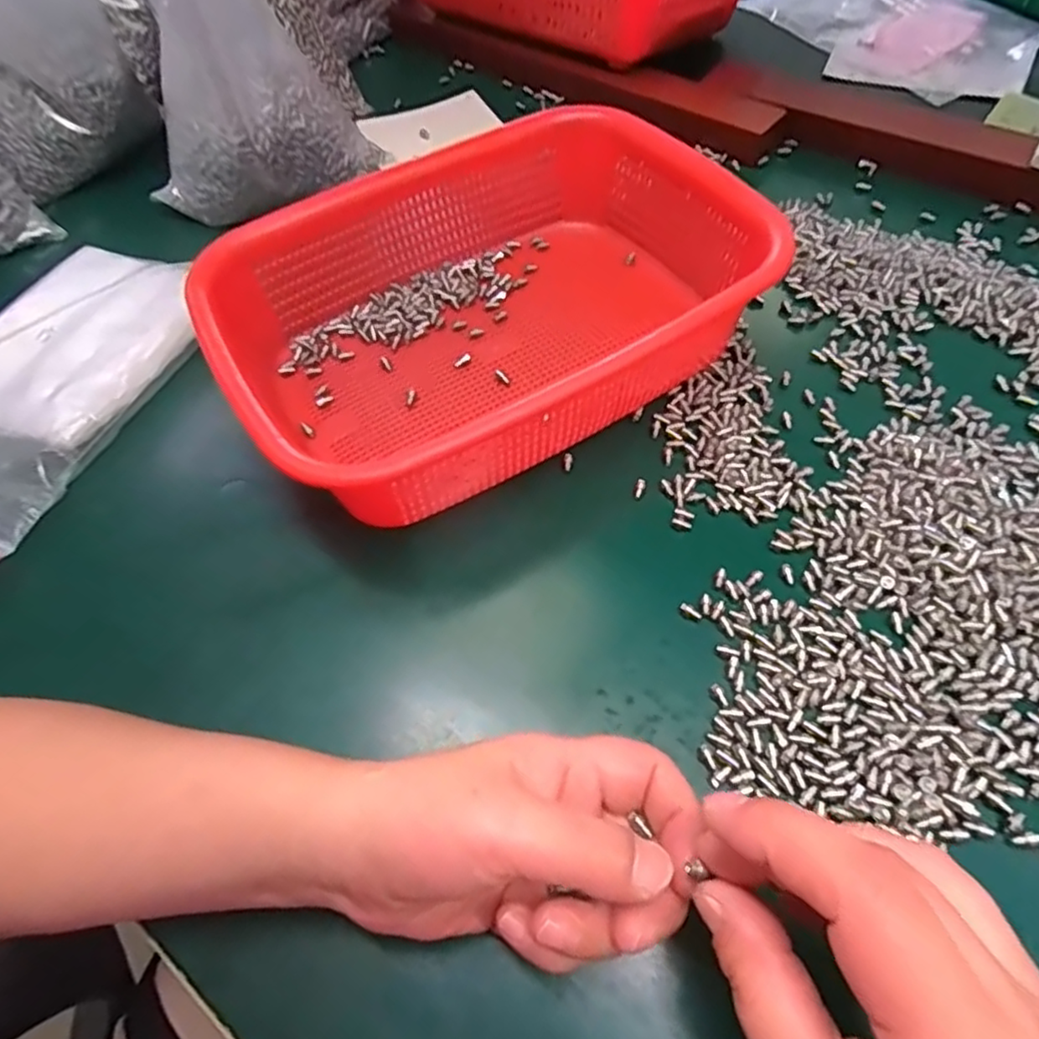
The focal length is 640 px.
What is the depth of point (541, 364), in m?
0.321
